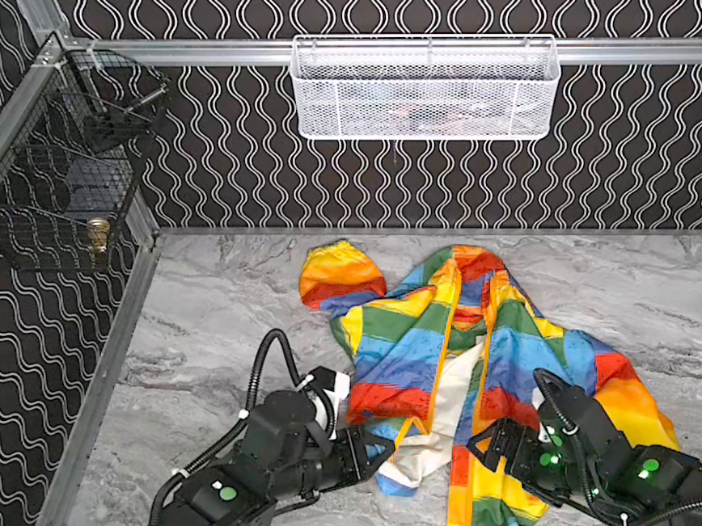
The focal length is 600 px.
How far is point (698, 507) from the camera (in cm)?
55.0
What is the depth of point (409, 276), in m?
1.133
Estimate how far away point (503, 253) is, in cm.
119.4
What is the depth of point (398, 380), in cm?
97.9
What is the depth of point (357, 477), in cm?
68.1
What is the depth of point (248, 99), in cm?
104.6
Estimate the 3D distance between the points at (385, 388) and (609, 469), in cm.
42.9
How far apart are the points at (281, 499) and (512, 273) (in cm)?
63.3
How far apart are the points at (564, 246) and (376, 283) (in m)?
0.392
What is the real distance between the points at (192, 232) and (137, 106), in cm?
36.1
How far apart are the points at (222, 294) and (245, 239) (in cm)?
14.0
